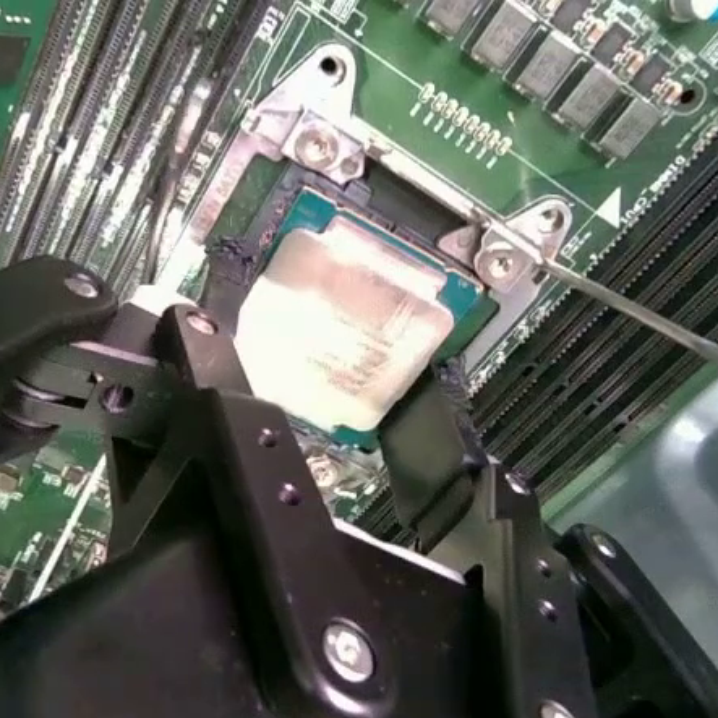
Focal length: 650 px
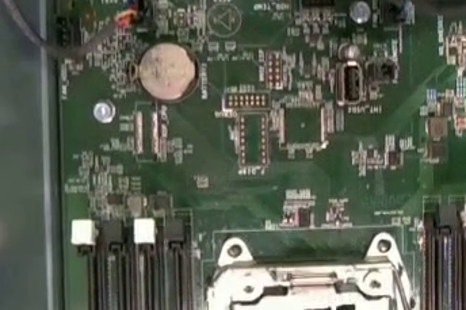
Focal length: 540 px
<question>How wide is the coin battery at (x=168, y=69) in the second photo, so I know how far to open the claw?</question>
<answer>I'd put it at 2.1 centimetres.</answer>
